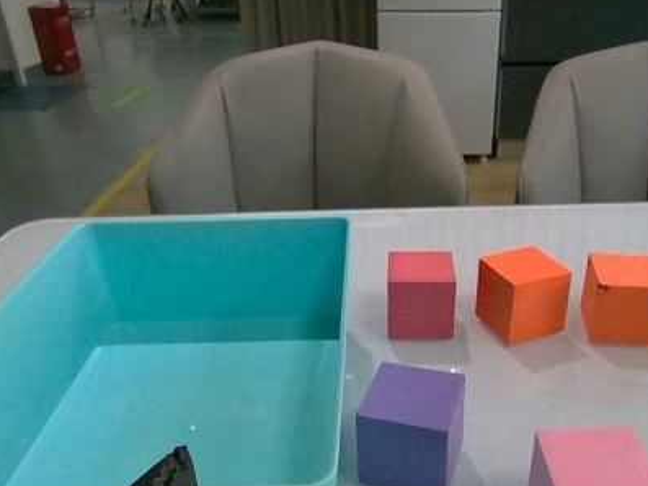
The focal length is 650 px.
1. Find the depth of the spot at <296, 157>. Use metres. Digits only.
1.08
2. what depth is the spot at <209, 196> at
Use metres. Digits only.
1.05
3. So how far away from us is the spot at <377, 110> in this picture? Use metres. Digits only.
1.03
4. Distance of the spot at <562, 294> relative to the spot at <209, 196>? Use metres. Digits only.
0.64
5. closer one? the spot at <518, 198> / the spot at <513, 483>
spot at <513, 483>
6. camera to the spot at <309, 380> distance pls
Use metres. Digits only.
0.52
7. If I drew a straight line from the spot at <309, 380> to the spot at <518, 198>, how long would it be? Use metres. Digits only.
0.58
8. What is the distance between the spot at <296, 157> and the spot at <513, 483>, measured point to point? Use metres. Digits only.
0.76
